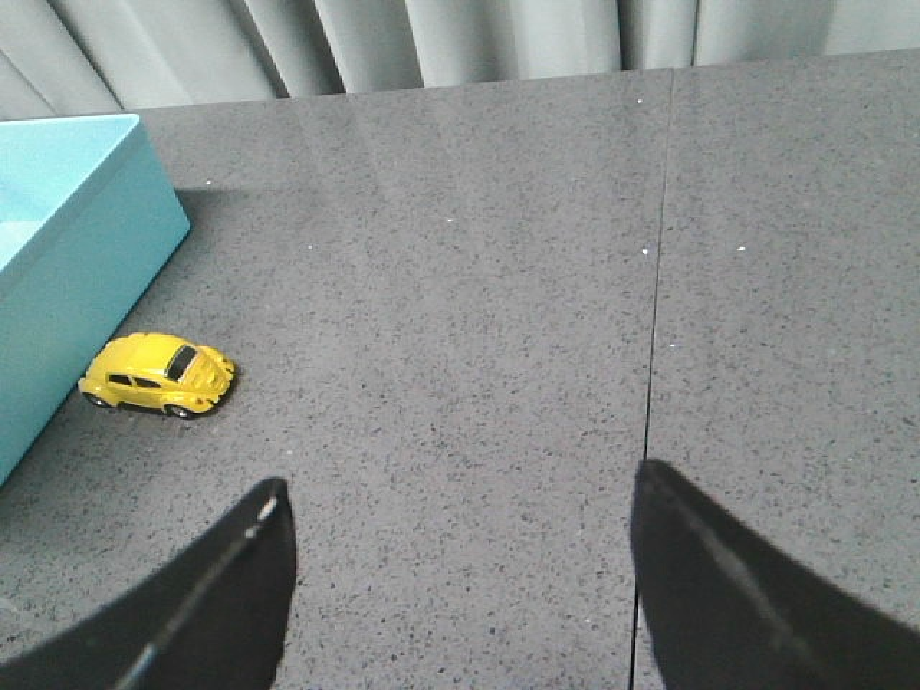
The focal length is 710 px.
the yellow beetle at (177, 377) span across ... 4.8 cm
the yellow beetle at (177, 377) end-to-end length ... 9.5 cm
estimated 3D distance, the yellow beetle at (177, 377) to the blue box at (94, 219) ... 14.2 cm
